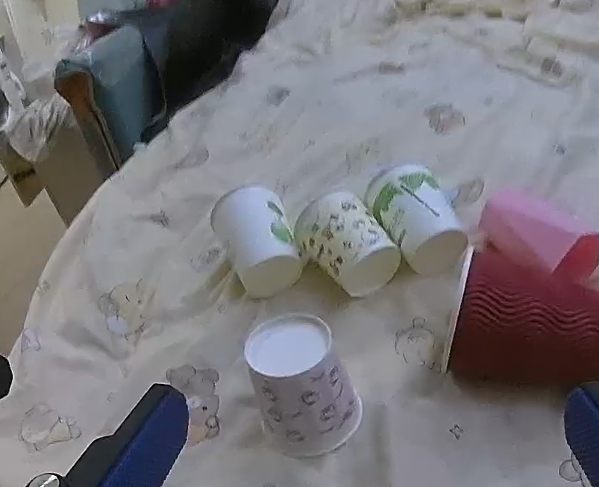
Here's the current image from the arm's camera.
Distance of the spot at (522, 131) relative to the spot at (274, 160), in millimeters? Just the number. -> 308
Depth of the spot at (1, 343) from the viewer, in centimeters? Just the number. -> 126.3
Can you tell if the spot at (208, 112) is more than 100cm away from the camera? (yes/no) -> no
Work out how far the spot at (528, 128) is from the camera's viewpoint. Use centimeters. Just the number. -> 49.2
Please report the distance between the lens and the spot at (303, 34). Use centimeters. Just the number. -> 93.3
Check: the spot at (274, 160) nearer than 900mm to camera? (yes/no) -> yes
